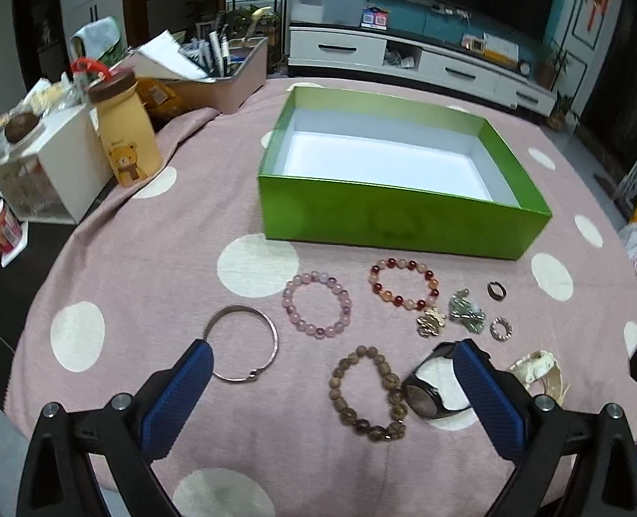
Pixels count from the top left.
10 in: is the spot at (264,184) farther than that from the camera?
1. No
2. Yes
1.

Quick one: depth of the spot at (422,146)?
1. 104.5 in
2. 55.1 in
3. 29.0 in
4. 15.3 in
4.

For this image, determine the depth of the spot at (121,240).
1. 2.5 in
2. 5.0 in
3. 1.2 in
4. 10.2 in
4.

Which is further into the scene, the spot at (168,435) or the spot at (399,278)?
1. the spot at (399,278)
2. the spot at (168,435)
1.

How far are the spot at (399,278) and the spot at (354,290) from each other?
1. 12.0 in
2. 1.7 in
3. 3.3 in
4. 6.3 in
2.

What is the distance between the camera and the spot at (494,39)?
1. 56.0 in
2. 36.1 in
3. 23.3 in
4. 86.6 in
1.

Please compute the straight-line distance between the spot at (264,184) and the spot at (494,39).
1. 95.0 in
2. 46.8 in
1.

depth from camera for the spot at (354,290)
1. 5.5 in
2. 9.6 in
2.

